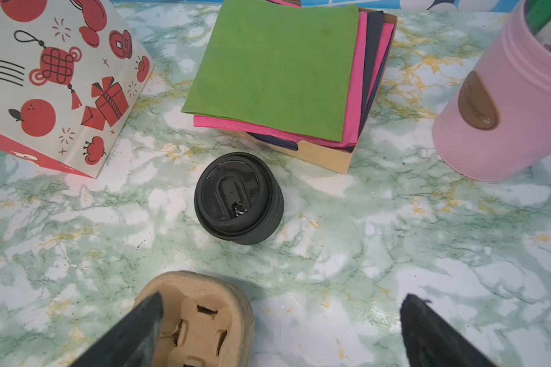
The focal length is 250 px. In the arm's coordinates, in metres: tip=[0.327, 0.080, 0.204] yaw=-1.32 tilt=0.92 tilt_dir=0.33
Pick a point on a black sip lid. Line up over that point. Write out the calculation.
Black sip lid: at (238, 199)
Where the gripper would land: (295, 298)
Gap right in the picture ~ -0.051 m
Gap up in the picture ~ 0.083 m
Picture right, in the arm's axes = (cos(yaw), sin(yaw)) = (cos(-1.32), sin(-1.32)) = (0.248, -0.969)
Picture up, in the arm's axes = (-sin(yaw), cos(yaw)) = (0.969, 0.248)
Move = gap right * picture right + gap up * picture up = -0.051 * (0.248, -0.969) + 0.083 * (0.969, 0.248) = (0.068, 0.070) m
Target = tip + move = (0.327, 0.080) + (0.068, 0.070) = (0.395, 0.150) m
Length of the move = sqrt(0.068**2 + 0.070**2) = 0.098 m
Lined up before moving (within 0.02 m)? 0.098 >= 0.02, so no
